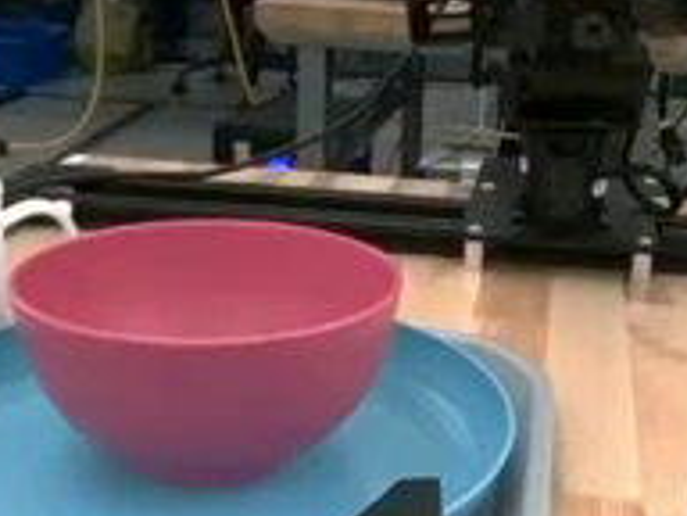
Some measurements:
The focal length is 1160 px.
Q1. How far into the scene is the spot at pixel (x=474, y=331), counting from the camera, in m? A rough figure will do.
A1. 0.64

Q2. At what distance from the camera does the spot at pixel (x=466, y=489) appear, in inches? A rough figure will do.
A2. 18

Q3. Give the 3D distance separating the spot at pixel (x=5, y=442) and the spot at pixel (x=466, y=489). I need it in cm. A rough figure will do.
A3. 19

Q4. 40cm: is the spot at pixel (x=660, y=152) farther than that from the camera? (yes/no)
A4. yes

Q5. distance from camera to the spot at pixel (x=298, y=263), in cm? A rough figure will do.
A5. 51

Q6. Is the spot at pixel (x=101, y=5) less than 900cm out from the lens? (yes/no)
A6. yes

